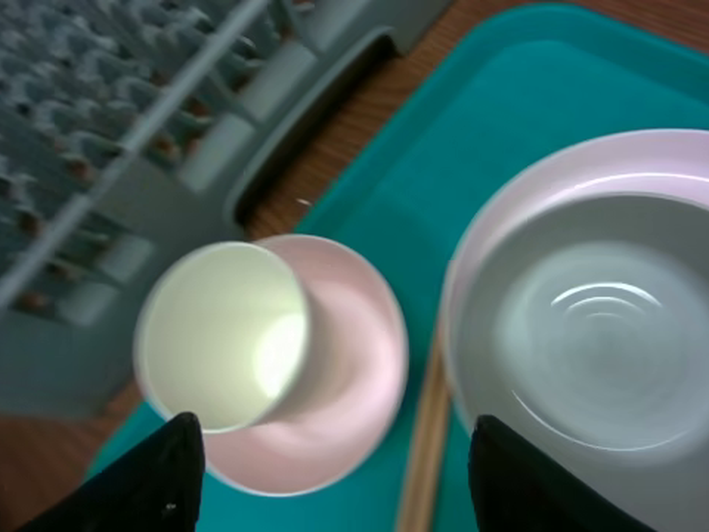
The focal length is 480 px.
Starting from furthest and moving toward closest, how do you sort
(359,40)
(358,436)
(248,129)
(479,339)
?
(359,40) > (248,129) > (479,339) > (358,436)

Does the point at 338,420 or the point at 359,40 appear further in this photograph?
the point at 359,40

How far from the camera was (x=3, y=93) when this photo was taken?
0.385 meters

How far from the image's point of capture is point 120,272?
0.830 feet

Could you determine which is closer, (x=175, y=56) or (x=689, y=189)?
(x=689, y=189)

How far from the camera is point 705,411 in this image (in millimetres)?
205

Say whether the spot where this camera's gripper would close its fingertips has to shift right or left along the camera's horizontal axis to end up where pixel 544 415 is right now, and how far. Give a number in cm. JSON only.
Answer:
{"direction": "right", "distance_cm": 9.0}

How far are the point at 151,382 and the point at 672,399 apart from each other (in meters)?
0.219

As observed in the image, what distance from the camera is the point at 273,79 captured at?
0.853 feet

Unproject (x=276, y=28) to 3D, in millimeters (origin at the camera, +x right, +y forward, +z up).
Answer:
(-41, 247, 124)

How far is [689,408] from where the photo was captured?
0.207 meters

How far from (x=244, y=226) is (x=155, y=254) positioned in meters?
0.063

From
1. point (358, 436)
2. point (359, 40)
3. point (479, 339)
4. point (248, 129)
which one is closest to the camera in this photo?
point (358, 436)

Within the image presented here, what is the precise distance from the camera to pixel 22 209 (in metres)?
0.337

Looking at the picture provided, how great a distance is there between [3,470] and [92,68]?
0.305m

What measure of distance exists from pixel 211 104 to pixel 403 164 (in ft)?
0.376

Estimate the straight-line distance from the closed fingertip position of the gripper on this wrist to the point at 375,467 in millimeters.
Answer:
160

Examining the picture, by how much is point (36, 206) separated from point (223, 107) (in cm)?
19.8

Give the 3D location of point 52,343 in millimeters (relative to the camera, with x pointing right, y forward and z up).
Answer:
(-159, 244, -41)

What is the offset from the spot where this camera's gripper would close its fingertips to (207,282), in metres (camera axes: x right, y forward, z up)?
(-0.060, 0.113, 0.027)

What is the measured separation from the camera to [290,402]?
0.184 m

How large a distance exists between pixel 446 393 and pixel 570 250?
93 millimetres

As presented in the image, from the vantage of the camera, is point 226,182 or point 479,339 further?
point 226,182

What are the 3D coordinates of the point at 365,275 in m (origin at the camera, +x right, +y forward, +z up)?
(0.005, 0.222, -0.004)

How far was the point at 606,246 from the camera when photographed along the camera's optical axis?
0.772 feet

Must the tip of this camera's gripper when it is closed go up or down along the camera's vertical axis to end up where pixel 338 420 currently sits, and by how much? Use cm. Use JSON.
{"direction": "down", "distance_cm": 3.8}

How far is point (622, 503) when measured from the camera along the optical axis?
0.198 meters
